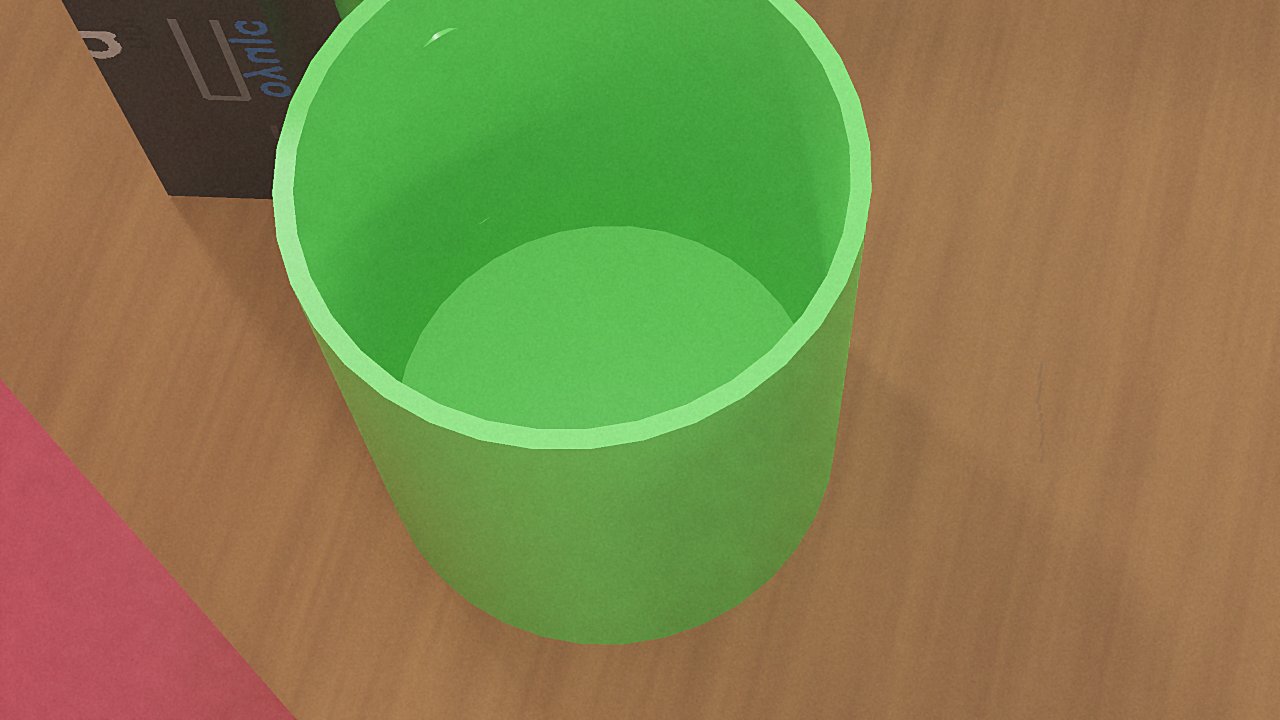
Is the point at x=426, y=484 farther from the camera than the point at x=694, y=329? No.
Could you check if the point at x=605, y=405 is closer to the camera than 160 millimetres? No.
Is the camera more than 230 millimetres away from the point at x=692, y=642? Yes.
How far off is the point at x=692, y=642 from the point at x=426, y=484? About 80 millimetres.
